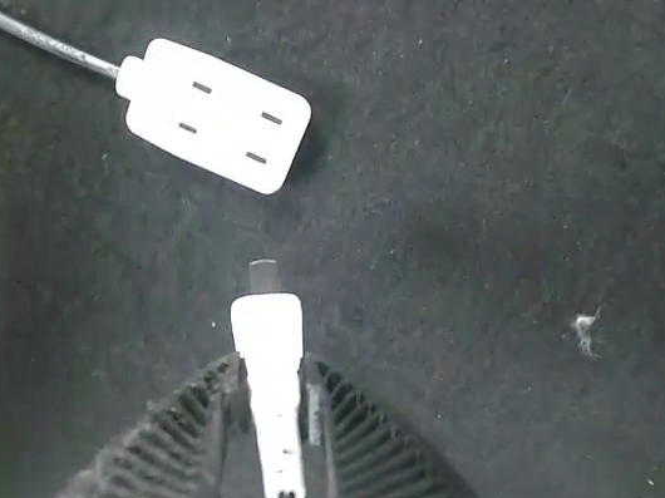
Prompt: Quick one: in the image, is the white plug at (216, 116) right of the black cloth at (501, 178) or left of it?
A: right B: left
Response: B

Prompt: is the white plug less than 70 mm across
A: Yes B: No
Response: A

